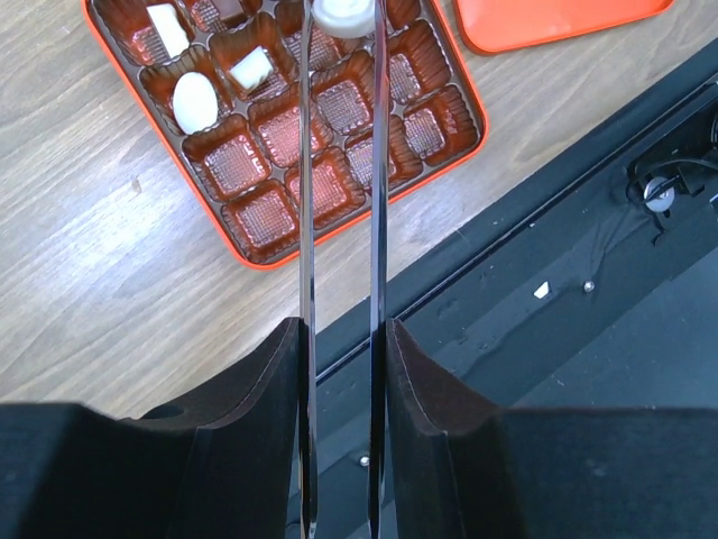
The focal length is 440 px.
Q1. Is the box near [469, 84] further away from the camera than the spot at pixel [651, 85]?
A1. No.

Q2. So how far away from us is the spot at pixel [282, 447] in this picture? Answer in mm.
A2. Approximately 93 millimetres.

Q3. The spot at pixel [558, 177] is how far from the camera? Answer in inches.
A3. Approximately 14.4 inches.

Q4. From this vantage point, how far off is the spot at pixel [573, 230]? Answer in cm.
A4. Approximately 37.3 centimetres.

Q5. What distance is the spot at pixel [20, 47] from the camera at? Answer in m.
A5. Approximately 0.274 metres.

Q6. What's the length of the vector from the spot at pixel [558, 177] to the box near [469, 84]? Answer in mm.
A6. Approximately 139 millimetres.

